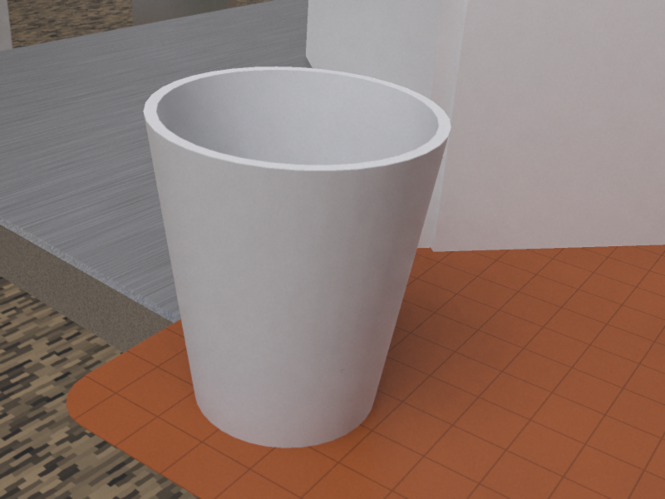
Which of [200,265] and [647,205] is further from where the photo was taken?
[647,205]

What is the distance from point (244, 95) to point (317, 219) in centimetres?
7.0

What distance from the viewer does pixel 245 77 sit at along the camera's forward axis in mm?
244

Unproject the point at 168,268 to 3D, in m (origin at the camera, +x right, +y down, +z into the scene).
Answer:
(-0.060, 0.007, 0.316)

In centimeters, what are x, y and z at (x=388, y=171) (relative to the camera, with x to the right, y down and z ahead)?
(1.2, -1.7, 19.0)

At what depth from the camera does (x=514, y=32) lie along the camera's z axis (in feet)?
0.995

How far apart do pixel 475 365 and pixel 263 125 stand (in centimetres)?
10.1

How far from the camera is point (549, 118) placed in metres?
0.322

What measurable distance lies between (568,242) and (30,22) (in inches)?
161.35

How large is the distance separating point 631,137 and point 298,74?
5.94 inches

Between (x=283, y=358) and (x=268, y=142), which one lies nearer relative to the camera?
(x=283, y=358)

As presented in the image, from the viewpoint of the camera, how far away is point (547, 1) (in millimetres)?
300

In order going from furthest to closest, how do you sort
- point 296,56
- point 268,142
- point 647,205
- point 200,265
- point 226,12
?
point 226,12
point 296,56
point 647,205
point 268,142
point 200,265

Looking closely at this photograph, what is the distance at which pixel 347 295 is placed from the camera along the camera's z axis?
207 millimetres

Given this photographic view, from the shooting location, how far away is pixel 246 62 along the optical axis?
1.824 ft

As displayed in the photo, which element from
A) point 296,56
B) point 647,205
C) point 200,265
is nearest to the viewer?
point 200,265

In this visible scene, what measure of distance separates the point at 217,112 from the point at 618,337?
0.511ft

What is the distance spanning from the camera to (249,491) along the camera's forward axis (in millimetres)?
218

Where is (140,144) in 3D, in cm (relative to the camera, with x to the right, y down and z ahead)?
(-9.4, -5.1, 42.1)

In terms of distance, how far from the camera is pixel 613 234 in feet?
1.157

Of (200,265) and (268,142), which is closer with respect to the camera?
(200,265)

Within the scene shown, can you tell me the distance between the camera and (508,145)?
32.4 cm

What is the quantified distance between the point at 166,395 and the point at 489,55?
0.532 ft
